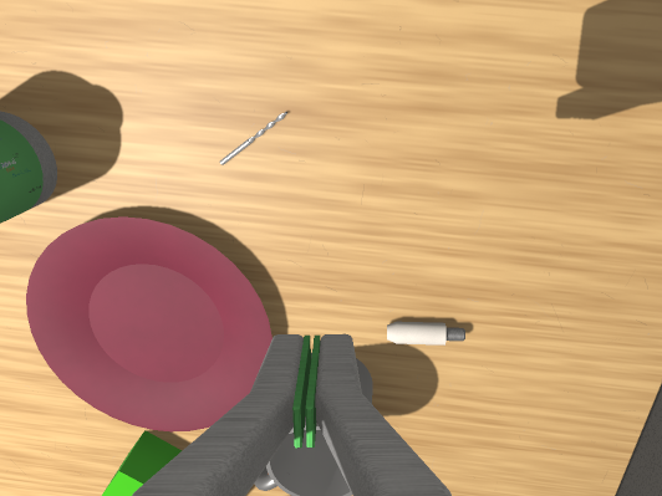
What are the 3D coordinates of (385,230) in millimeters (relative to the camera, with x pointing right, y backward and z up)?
(37, -330, 12)

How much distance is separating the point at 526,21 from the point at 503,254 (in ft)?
0.465

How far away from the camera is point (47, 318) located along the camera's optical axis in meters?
0.375

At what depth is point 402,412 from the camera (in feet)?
1.274

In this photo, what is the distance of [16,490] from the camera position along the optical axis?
476 millimetres

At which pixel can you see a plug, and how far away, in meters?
(423,333), 0.341 meters

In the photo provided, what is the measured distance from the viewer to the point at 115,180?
13.35 inches

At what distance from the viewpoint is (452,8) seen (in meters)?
0.274

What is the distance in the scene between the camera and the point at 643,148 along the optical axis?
0.290 meters

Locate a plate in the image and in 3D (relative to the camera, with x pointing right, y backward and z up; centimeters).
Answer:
[147, 322], at (-13.7, -37.7, -5.6)

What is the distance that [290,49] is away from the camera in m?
0.293

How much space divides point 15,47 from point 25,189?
3.42 inches

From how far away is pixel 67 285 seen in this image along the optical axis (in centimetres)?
36.4

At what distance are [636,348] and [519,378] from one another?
83 mm

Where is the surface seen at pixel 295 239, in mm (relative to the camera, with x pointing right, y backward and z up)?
(-24, -340, 6)
